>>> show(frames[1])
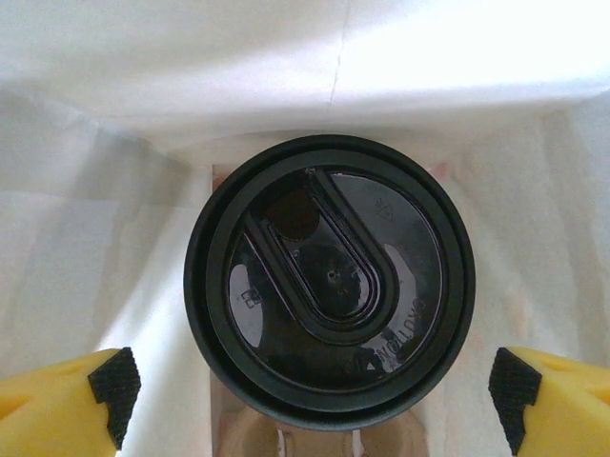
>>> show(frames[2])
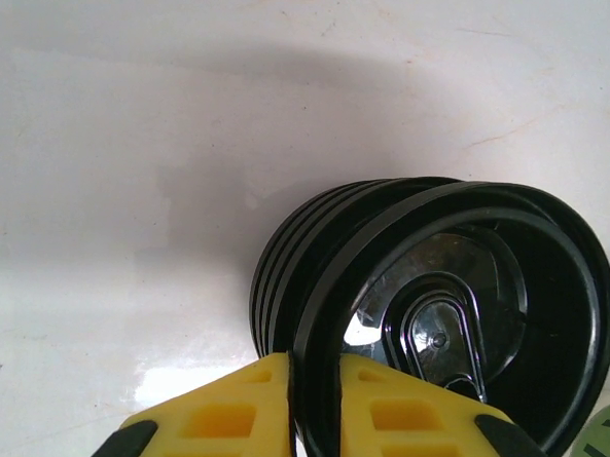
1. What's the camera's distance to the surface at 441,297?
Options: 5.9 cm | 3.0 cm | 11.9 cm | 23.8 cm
11.9 cm
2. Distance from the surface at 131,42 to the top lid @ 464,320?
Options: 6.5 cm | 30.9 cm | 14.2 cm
14.2 cm
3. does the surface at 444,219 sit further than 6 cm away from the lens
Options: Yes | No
Yes
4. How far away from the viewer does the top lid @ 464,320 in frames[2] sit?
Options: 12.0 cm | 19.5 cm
12.0 cm
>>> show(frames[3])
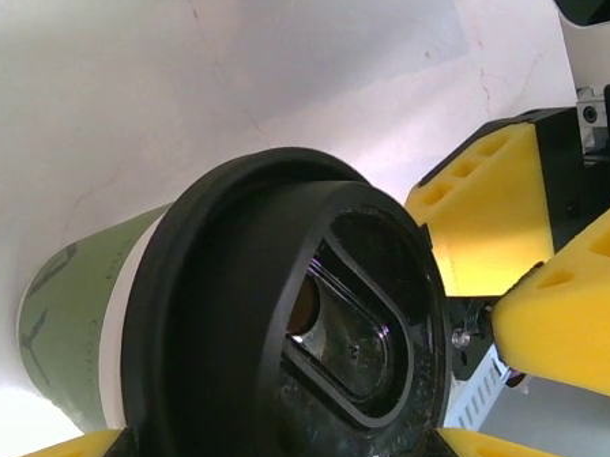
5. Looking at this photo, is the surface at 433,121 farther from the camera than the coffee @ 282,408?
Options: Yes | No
Yes
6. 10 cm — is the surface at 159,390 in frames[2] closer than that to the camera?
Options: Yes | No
No
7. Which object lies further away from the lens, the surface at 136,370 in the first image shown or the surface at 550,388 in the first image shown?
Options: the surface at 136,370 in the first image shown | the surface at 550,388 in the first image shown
the surface at 136,370 in the first image shown
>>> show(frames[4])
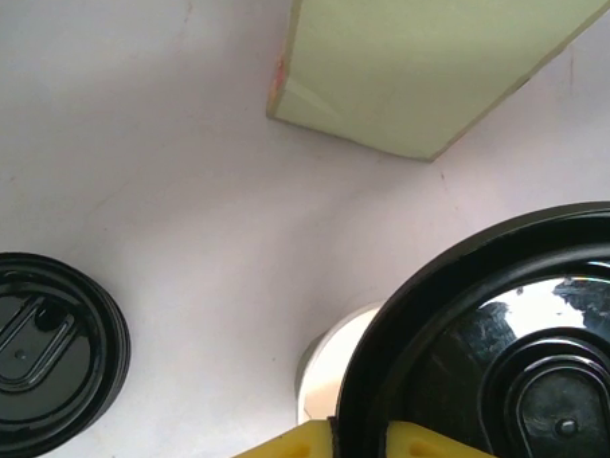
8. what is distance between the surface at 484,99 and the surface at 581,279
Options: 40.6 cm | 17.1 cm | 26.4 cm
17.1 cm
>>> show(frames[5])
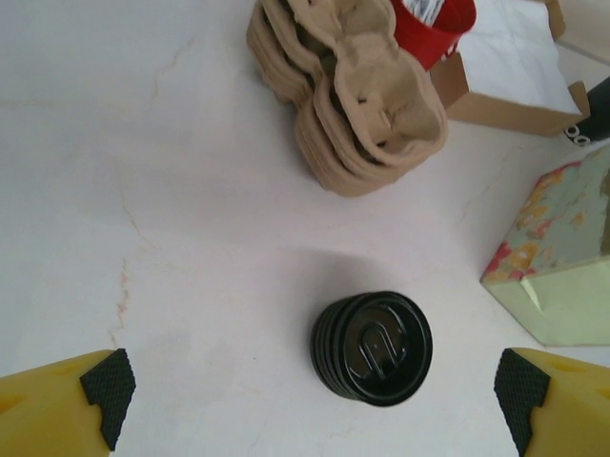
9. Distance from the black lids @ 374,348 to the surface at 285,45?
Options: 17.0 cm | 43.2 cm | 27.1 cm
27.1 cm
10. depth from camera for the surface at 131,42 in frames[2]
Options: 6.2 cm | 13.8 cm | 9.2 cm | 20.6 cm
13.8 cm
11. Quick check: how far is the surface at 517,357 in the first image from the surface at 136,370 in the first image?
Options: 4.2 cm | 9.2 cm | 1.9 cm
9.2 cm
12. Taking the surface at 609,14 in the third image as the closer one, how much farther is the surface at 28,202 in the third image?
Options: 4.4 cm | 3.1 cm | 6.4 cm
3.1 cm
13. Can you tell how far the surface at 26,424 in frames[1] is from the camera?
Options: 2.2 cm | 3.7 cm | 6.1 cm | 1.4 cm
6.1 cm
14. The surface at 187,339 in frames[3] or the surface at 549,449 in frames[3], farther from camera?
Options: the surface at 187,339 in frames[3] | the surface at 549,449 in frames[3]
the surface at 549,449 in frames[3]
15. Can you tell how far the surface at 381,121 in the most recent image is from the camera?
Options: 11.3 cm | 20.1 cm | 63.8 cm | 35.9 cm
35.9 cm
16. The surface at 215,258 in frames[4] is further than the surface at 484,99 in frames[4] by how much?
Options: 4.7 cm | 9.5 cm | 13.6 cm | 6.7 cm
6.7 cm
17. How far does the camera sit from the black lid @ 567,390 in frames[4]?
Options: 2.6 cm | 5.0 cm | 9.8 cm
9.8 cm
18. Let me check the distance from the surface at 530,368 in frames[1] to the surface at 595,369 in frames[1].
1.2 cm.
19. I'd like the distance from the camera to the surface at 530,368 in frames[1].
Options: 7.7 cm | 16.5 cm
7.7 cm
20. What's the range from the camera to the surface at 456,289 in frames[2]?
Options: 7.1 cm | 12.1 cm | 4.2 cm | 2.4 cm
12.1 cm
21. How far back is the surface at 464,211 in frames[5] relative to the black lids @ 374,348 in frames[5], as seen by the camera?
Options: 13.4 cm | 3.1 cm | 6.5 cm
13.4 cm
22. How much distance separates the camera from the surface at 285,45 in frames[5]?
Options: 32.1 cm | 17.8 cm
32.1 cm
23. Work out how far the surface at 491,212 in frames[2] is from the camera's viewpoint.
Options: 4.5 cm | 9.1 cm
9.1 cm
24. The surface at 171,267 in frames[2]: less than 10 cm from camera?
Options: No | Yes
No
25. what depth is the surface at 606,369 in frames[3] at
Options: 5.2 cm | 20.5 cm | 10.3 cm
10.3 cm
